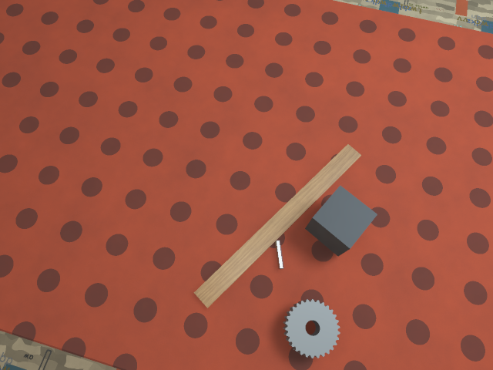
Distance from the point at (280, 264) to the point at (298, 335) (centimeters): 7.5
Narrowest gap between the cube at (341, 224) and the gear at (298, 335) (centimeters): 5.6
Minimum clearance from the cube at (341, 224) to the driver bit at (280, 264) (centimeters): 3.3
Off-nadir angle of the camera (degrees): 21
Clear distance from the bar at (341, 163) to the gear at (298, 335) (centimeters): 6.1
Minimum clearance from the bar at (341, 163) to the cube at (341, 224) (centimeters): 1.0
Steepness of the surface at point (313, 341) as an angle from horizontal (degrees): 0
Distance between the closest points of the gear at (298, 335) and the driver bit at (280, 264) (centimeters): 3.8
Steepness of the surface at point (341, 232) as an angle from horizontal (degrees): 0
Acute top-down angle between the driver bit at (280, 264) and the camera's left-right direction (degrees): 84
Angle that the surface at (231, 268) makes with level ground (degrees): 0
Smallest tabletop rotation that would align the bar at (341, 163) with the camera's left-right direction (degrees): 44
